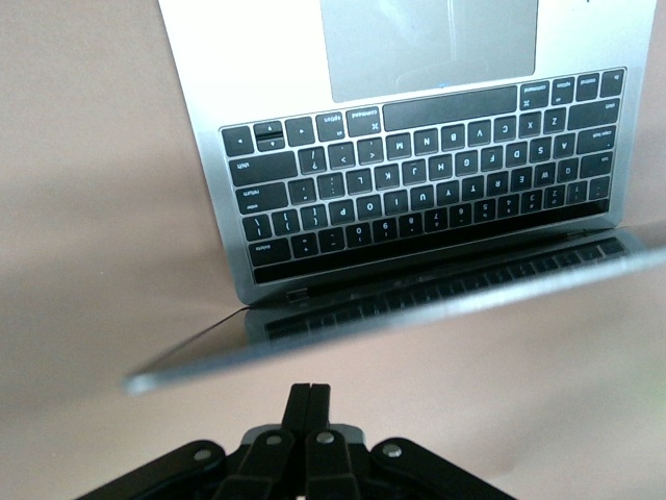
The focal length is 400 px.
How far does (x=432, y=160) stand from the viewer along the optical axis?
0.884ft

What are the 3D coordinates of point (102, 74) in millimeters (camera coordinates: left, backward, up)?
(129, -221, 100)

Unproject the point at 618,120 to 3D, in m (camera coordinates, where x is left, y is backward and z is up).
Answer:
(-0.202, -0.286, 0.096)

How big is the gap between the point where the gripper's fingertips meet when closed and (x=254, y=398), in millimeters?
175

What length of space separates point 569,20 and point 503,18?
4.7 cm

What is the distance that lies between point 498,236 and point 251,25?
21.9 cm

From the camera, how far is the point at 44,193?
0.779 ft

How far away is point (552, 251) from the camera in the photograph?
1.001ft

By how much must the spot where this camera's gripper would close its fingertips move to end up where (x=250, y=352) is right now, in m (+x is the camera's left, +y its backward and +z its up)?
(0.046, -0.099, -0.002)

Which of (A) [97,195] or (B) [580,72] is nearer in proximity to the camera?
(A) [97,195]

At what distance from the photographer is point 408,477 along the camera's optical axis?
0.322 feet

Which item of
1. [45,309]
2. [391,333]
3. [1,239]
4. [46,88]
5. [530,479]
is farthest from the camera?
[530,479]

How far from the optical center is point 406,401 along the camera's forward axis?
354mm

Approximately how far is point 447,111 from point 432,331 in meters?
0.171

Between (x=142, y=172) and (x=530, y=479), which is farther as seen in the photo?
(x=530, y=479)

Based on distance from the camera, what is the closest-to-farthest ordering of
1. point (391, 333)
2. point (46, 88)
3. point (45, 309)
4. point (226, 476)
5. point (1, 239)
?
point (226, 476)
point (46, 88)
point (1, 239)
point (45, 309)
point (391, 333)

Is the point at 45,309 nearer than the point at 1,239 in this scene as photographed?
No

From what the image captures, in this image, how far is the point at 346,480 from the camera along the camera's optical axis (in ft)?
0.298

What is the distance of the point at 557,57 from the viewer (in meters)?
0.260

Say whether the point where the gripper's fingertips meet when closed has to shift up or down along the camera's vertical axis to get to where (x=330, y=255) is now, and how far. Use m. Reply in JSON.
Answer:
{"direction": "up", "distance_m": 0.061}

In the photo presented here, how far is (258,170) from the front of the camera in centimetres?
25.0

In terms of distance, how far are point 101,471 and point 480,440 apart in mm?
336

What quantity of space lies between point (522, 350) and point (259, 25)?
0.327 metres

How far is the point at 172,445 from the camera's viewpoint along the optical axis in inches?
12.73

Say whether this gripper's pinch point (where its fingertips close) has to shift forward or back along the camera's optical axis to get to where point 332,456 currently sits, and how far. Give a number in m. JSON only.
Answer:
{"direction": "back", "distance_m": 0.056}

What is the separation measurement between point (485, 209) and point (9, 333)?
336 mm

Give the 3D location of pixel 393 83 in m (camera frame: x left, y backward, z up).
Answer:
(-0.035, -0.246, 0.104)
